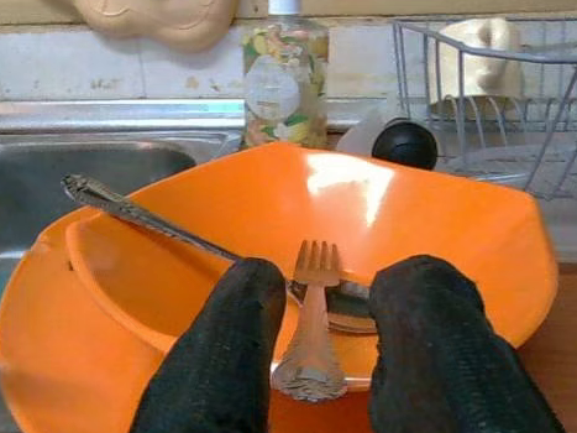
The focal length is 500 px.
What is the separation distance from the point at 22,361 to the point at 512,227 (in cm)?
22.6

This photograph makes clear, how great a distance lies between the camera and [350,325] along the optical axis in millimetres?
240

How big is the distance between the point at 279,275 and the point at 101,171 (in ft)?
1.667

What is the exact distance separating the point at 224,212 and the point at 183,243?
0.039m

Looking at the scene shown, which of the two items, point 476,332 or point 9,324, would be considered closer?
point 476,332

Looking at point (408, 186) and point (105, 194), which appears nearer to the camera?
point (105, 194)

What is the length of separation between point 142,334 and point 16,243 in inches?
19.75

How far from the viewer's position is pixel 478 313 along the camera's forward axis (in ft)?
0.256

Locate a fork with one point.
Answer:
[313,328]

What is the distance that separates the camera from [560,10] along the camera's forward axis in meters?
0.545

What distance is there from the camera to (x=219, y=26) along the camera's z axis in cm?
57.2

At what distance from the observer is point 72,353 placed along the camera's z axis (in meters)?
0.223

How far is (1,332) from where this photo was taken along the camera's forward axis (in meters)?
0.225

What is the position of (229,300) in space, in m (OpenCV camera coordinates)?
(-0.010, 0.014, 0.084)

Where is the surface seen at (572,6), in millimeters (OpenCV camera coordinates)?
(310, -229, 543)

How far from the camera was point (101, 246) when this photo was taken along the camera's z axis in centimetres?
21.4

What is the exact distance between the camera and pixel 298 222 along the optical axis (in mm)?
293

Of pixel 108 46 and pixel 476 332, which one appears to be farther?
pixel 108 46
